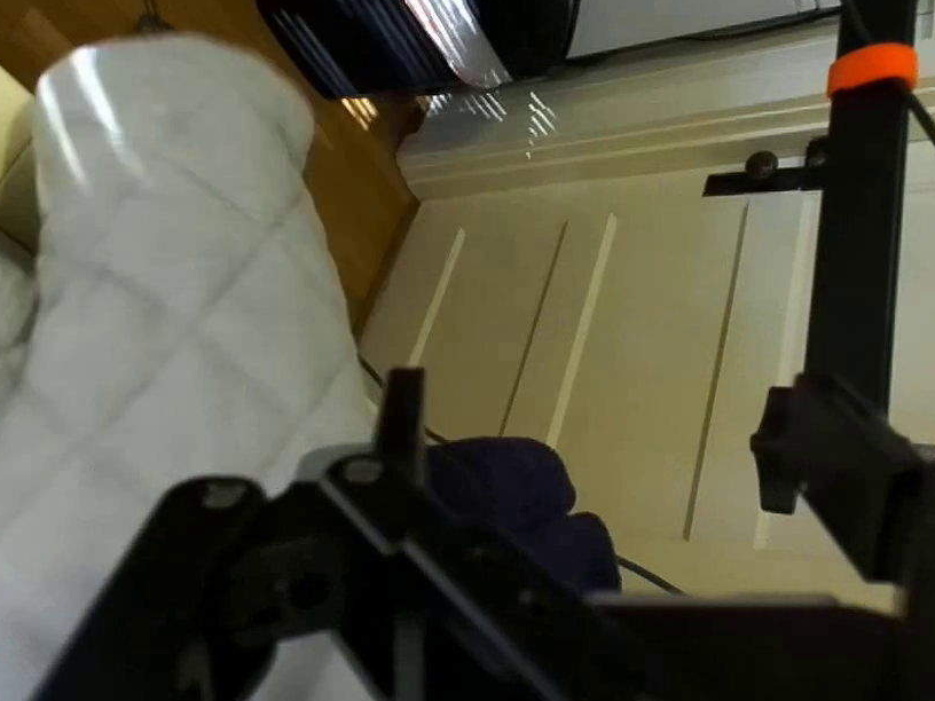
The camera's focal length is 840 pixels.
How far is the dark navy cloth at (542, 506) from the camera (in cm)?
50.3
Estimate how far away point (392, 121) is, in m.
1.980
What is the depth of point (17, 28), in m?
1.267
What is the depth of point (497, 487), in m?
0.476
